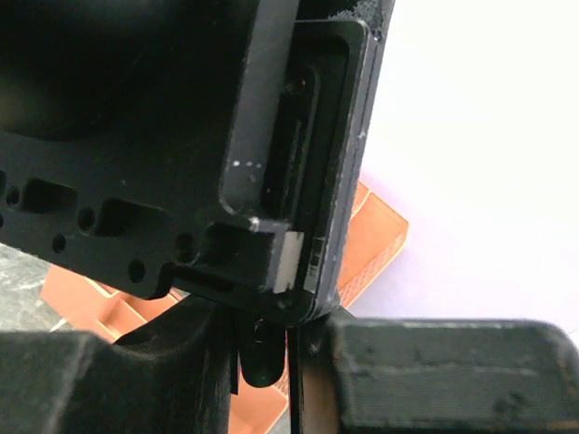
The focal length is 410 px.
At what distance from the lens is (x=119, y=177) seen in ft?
0.247

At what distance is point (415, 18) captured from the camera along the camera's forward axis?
1.807 ft

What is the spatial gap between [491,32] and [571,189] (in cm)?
25.6

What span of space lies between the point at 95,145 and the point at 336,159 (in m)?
0.046

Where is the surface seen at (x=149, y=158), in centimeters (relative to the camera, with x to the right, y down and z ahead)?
(-2.5, -1.0, 7.2)

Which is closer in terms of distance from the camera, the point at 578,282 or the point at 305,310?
the point at 305,310

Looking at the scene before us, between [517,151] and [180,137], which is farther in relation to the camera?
[517,151]

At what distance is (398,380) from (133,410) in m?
0.020

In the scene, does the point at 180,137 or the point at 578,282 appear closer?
the point at 180,137

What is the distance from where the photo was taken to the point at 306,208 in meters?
0.081

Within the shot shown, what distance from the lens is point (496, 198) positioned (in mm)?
624

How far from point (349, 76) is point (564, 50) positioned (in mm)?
596

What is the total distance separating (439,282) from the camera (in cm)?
71.0

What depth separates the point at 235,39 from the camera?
0.215ft

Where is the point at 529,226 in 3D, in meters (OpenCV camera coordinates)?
(0.372, 0.015, 0.630)

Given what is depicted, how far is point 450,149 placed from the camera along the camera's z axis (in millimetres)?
611

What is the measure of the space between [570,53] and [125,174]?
631mm

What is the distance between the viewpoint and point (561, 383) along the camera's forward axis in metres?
0.033

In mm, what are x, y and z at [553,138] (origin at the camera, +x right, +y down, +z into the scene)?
(370, -110, 570)

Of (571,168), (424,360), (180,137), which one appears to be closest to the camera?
(424,360)

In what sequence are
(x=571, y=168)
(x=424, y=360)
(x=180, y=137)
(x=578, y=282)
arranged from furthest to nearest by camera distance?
(x=578, y=282), (x=571, y=168), (x=180, y=137), (x=424, y=360)

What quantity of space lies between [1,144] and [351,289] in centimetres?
58.5

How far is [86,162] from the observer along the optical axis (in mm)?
79
